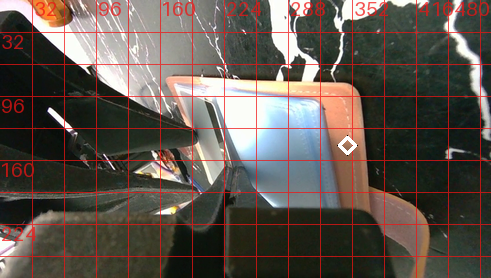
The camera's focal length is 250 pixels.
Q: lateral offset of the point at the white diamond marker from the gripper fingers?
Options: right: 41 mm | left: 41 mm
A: right: 41 mm
